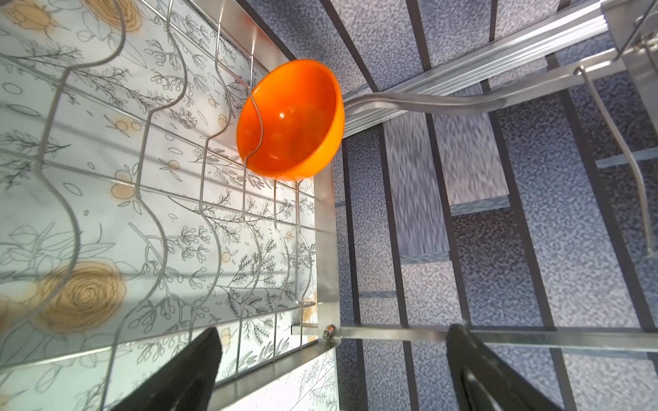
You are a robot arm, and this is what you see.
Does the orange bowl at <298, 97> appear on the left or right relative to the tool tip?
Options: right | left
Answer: left
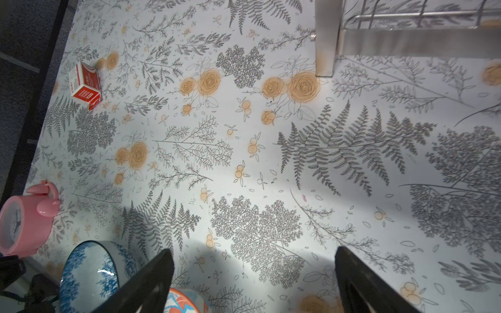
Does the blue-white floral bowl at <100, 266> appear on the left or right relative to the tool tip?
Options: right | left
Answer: left
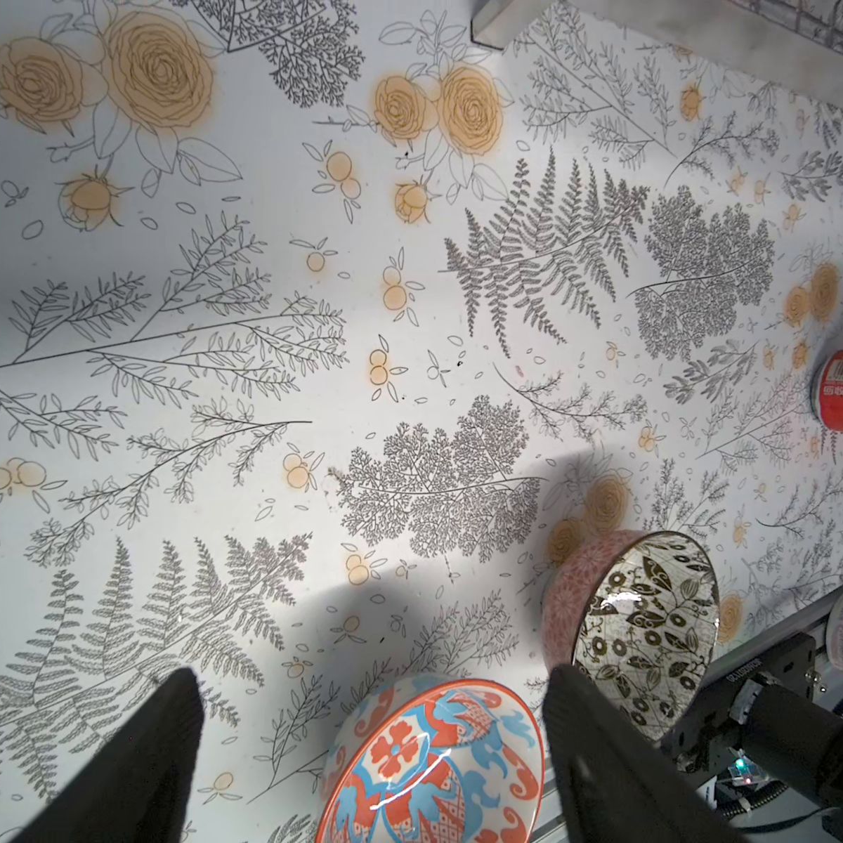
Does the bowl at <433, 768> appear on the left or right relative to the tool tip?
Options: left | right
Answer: right
